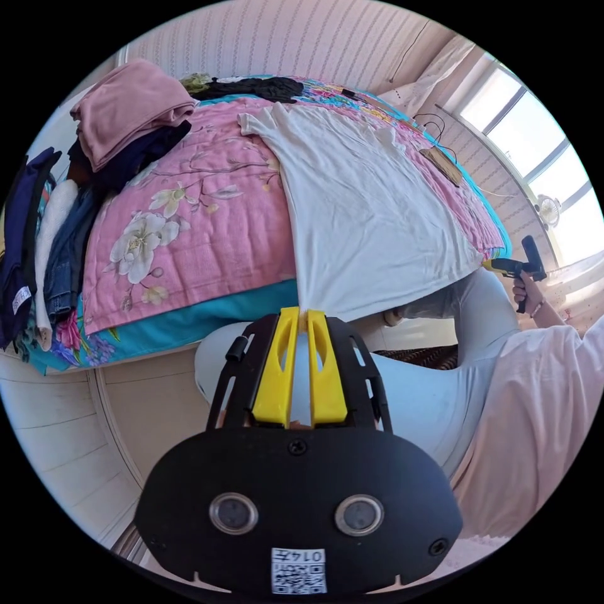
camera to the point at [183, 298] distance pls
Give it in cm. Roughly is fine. 18 centimeters.
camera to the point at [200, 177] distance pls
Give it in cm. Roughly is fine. 20 centimeters.
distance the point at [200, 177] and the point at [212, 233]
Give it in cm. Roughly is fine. Just about 12 centimeters.
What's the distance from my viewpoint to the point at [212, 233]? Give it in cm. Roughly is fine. Estimated at 19 centimeters.
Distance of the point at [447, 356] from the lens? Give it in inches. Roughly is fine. It's about 13 inches away.
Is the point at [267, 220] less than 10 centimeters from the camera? No.
